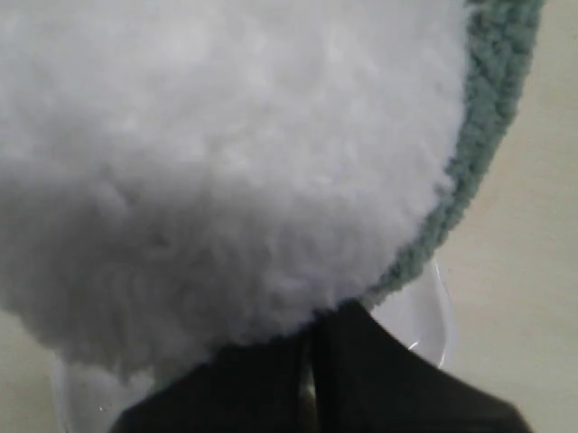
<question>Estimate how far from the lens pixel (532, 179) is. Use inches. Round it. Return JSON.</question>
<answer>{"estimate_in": 11}</answer>
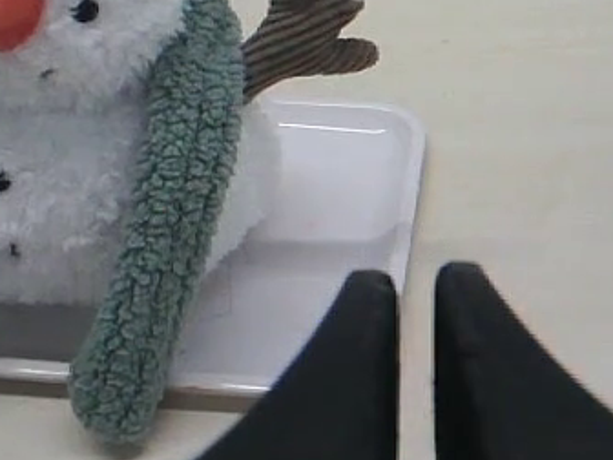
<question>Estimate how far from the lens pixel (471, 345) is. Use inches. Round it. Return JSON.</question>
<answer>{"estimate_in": 4}</answer>
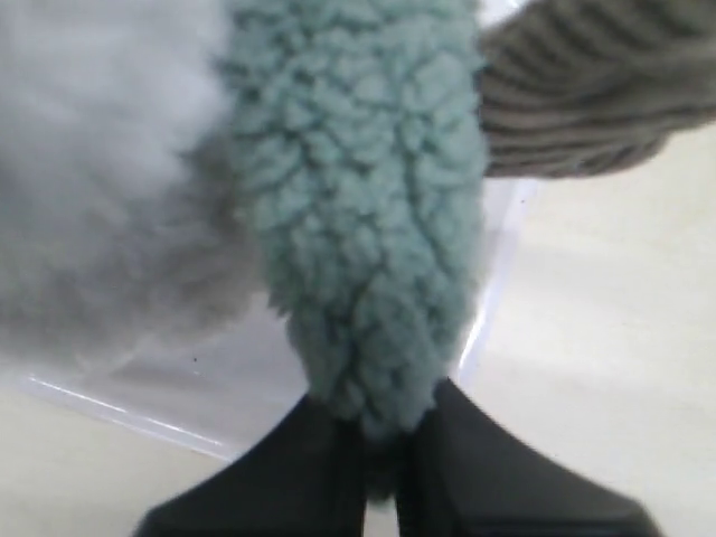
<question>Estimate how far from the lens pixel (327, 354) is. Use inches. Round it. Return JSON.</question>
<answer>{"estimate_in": 3}</answer>
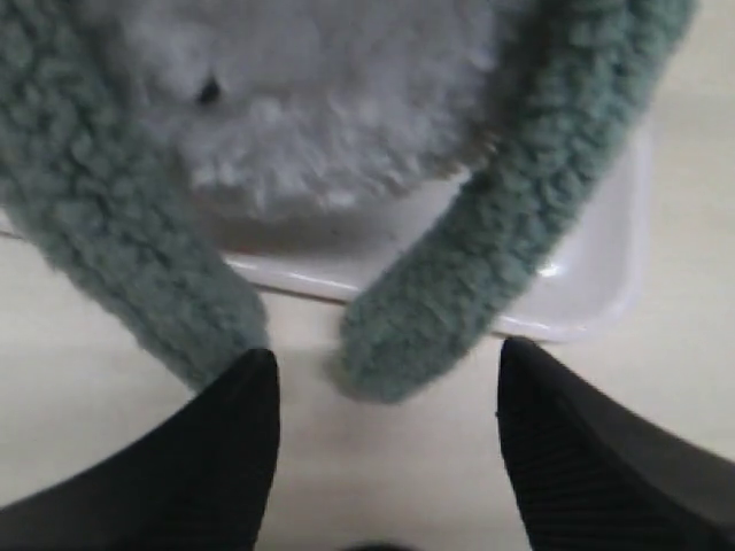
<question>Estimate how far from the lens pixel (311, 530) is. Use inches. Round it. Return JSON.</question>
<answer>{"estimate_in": 7}</answer>
